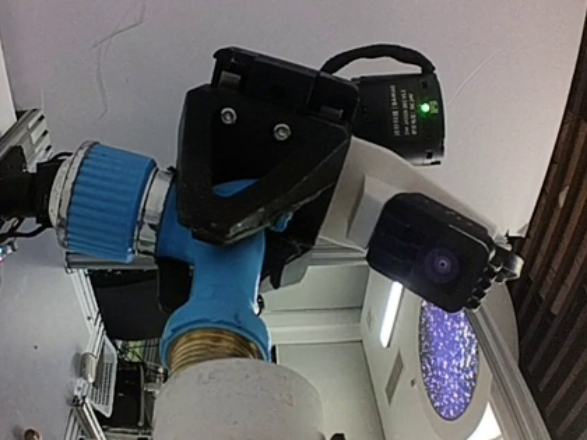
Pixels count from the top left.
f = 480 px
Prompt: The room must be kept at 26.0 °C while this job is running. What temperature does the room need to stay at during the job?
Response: The room needs to stay at 26.0 °C.

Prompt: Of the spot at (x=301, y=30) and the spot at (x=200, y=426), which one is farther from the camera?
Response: The spot at (x=301, y=30).

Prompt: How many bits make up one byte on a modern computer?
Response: Eight bits

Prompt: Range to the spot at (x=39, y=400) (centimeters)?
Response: 67.4 centimetres.

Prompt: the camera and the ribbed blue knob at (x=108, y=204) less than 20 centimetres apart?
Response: Yes.

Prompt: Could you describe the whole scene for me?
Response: A blue fitting with a ribbed knob and a threaded brass-coloured section sits above a pale rounded part at the bottom. Beside it are a black bracket with screws, a black cylinder with a lit indicator, and a boxy black device with a lens. Behind them are pale surfaces, metal framing, a bright strip light and brown slats along the right side.

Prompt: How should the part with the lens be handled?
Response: Hold it by its casing and avoid touching or scratching the lens.

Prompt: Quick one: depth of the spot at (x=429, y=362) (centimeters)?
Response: 368.5 centimetres.

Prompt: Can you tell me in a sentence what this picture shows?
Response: It shows a close-up of a blue fitting with a ribbed knob, next to a black bracket and camera-like devices, with a bright room behind.

